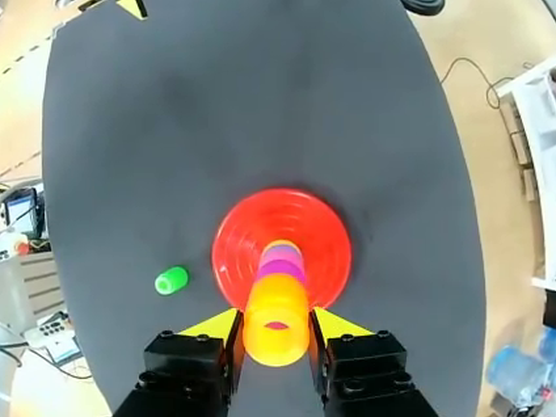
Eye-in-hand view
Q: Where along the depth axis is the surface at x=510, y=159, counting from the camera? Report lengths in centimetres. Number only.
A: 106.6
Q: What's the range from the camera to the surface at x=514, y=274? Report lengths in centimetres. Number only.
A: 105.0
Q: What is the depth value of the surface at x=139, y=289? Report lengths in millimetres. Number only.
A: 346
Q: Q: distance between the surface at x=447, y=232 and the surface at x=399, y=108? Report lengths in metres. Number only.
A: 0.191
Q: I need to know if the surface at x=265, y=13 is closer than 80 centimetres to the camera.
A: yes
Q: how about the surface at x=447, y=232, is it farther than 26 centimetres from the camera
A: yes
